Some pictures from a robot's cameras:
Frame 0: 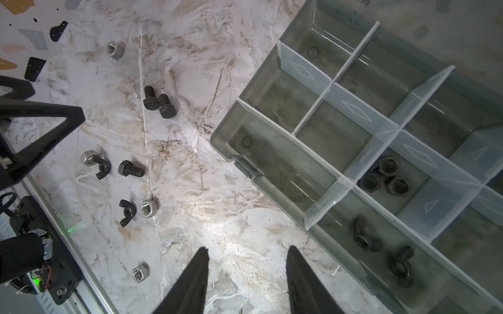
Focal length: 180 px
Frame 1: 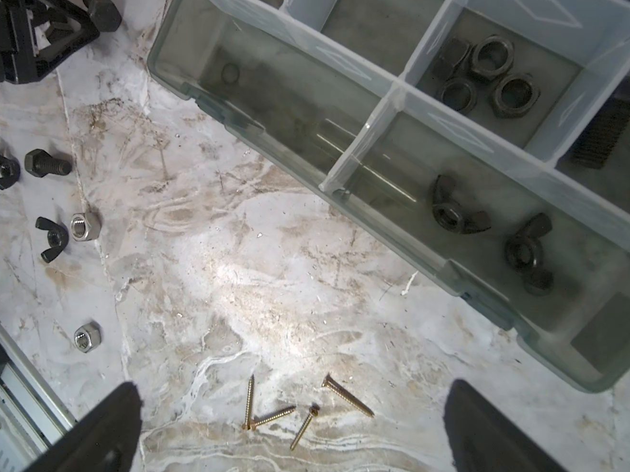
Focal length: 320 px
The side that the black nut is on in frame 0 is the right.
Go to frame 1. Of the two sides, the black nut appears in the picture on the right.
